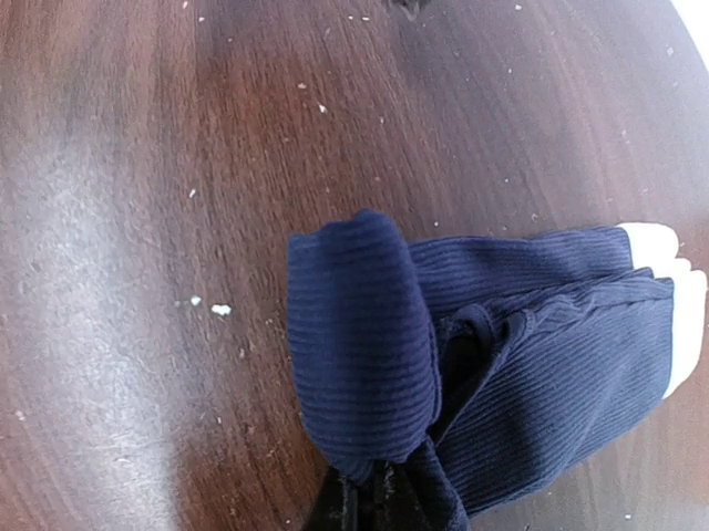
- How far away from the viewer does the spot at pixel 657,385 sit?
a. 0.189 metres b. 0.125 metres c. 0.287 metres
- b
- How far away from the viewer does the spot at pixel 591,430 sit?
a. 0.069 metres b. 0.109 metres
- b
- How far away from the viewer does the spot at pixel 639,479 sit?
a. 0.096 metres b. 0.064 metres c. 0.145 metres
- c
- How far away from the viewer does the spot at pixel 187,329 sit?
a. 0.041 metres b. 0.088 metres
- b
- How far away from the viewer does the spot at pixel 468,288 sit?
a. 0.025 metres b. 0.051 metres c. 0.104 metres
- c
